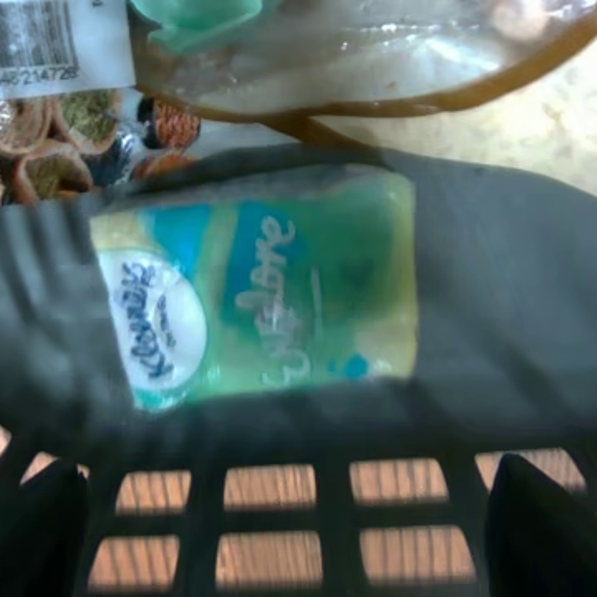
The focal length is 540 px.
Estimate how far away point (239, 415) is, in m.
0.17
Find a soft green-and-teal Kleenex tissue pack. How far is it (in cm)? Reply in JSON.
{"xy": [259, 282], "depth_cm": 12.3}
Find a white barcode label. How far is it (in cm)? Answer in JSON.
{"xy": [27, 42], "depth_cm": 10.5}
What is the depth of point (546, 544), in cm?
7.2
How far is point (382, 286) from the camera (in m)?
0.12
